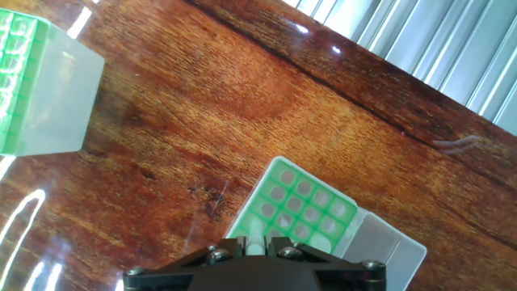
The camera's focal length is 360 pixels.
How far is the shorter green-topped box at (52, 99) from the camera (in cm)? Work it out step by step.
Physical size ≈ 13.5 cm
Opposite edges: (52, 24), (52, 153)
Size in the image = 153 - 24 = 129 px
Distance from the camera = focal length * physical size / size in the image = 360 * 13.5 / 129 = 37.7 cm
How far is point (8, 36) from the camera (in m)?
0.317
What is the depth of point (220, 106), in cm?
45.7
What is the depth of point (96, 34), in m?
0.455
